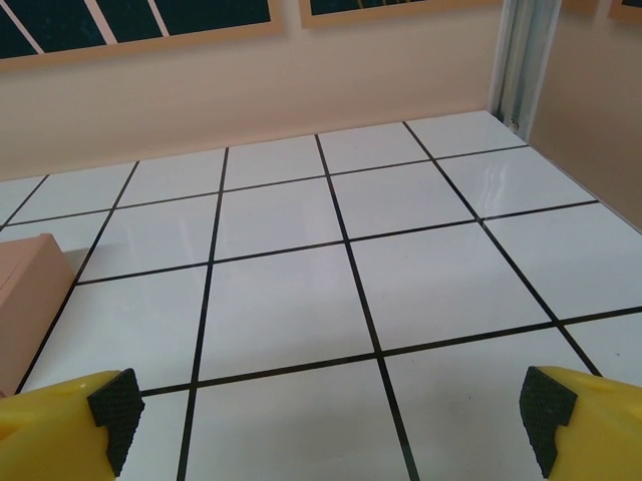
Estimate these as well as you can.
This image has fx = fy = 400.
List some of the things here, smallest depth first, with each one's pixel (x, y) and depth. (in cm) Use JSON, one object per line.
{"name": "pink box", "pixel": [36, 278], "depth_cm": 24.8}
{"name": "framed picture", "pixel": [34, 33], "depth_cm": 38.7}

